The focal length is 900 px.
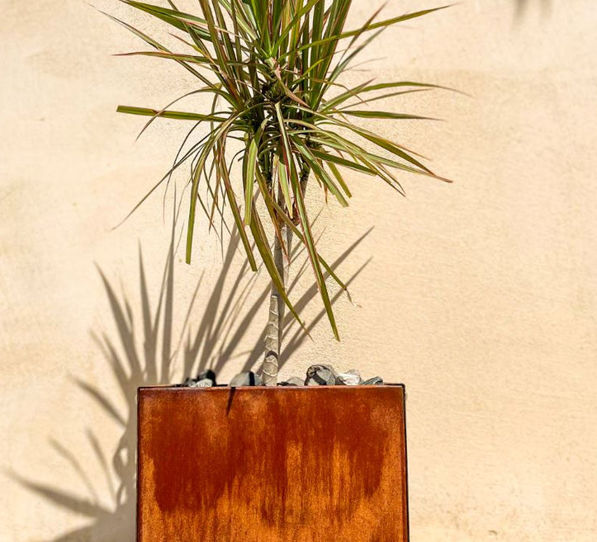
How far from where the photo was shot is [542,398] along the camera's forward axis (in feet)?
9.59

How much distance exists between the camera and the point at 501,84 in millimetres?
2996

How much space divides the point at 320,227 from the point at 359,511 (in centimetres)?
106

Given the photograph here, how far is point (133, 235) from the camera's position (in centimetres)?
296

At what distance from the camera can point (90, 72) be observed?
2996 mm

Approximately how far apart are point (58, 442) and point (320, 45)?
5.01ft

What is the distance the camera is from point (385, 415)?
7.30 feet

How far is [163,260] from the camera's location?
2.95 meters

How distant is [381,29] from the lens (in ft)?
9.81

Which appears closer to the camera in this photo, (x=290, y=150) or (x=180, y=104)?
(x=290, y=150)

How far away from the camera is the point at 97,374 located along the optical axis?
2926 mm

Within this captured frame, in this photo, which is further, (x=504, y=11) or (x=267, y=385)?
(x=504, y=11)

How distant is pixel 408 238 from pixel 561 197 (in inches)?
20.5

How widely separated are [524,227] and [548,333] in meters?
0.36

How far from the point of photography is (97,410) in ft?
9.56

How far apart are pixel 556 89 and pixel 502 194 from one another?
0.40 metres

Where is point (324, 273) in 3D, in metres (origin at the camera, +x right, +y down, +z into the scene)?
(0.08, 0.01, 2.92)

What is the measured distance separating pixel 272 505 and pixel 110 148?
54.1 inches

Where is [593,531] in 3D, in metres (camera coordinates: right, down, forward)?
(0.95, 0.84, 2.89)

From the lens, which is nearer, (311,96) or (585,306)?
(311,96)

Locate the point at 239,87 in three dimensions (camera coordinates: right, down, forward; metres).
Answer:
(-0.15, -0.48, 2.36)
